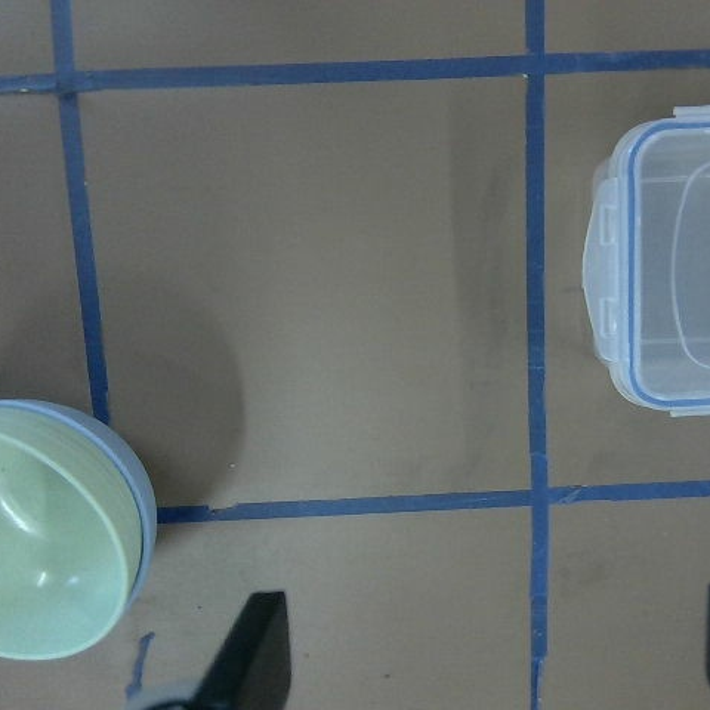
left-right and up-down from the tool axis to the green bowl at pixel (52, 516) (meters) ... left by 0.234 and down by 0.059
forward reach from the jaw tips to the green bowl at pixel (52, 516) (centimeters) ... 22.3
